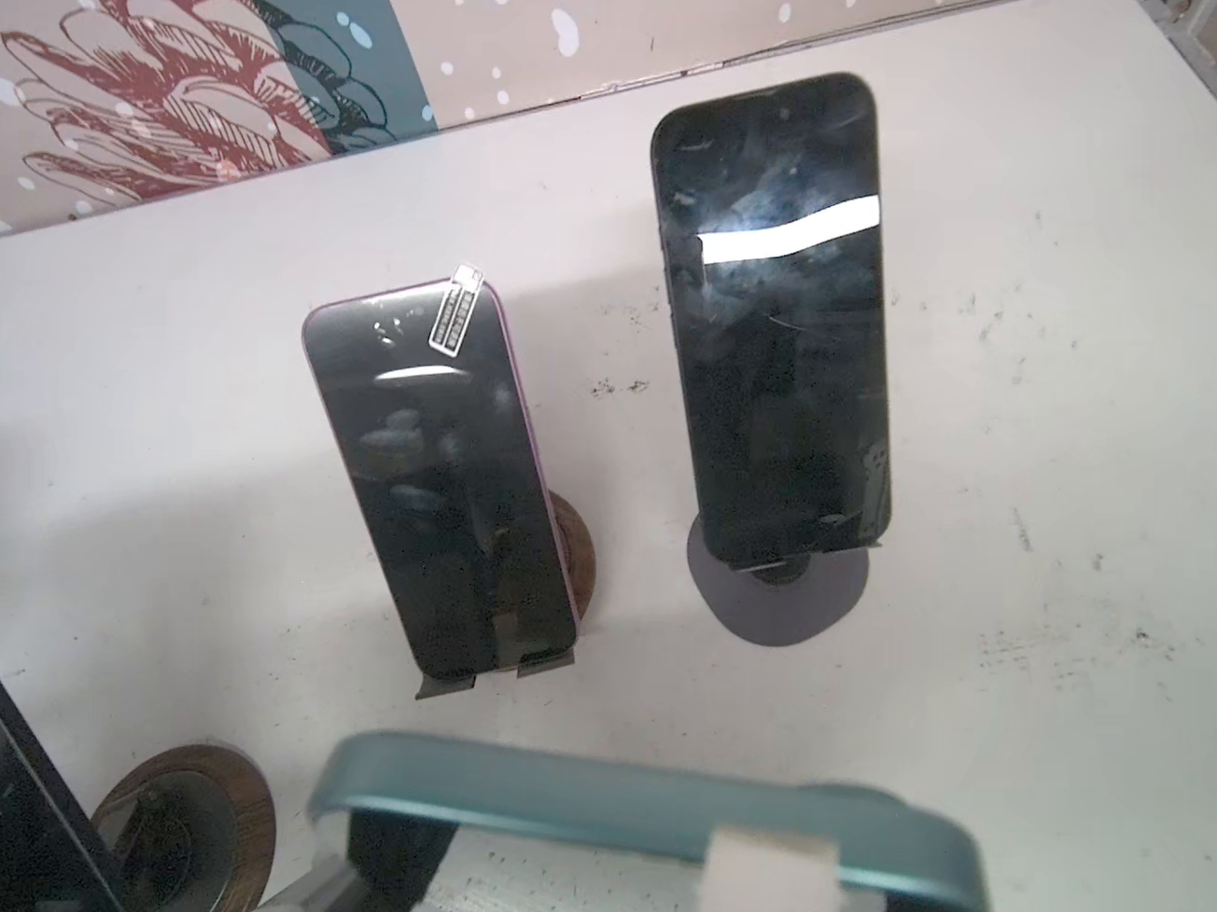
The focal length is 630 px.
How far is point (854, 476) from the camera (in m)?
0.231
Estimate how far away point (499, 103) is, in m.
0.490
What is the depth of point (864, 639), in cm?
29.0
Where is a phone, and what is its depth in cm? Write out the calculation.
Location: (767, 158)
Opposite edges: (674, 335), (882, 310)
Apparent size = sqrt((882 - 674)^2 + (335 - 310)^2) = 209 px
Physical size ≈ 7.1 cm
Distance from the camera = focal length * physical size / apparent size = 630 * 7.1 / 209 = 21.4 cm
